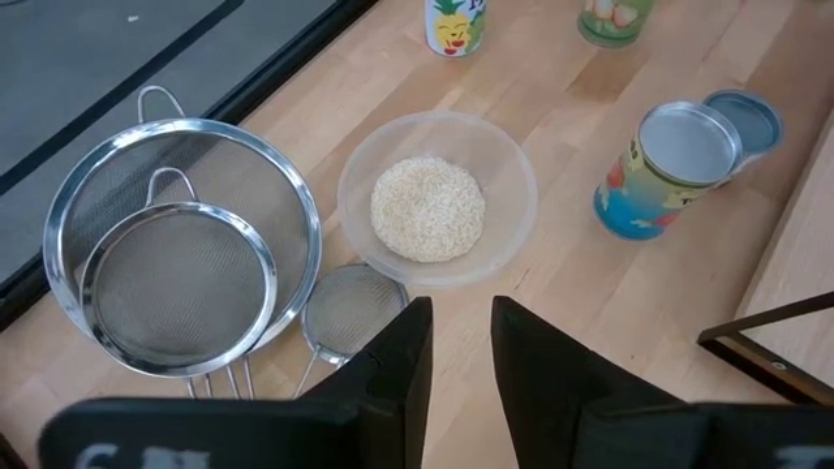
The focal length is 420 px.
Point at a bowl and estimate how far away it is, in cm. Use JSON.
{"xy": [452, 136], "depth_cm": 37.3}
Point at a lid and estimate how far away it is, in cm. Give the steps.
Pixel: (748, 111)
Endpoints: (727, 90), (772, 149)
Apparent size = sqrt((772 - 727)**2 + (149 - 90)**2) = 74 px
Physical size ~ 6.1 cm
Depth = focal length * physical size / apparent size = 420 * 6.1 / 74 = 34.6 cm
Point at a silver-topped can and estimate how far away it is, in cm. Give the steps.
Pixel: (679, 158)
Endpoints: (634, 135), (691, 201)
Apparent size = sqrt((691 - 634)**2 + (201 - 135)**2) = 87 px
Physical size ~ 6.1 cm
Depth = focal length * physical size / apparent size = 420 * 6.1 / 87 = 29.4 cm
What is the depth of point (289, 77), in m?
0.441
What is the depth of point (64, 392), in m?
0.321
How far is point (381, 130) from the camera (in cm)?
35.9
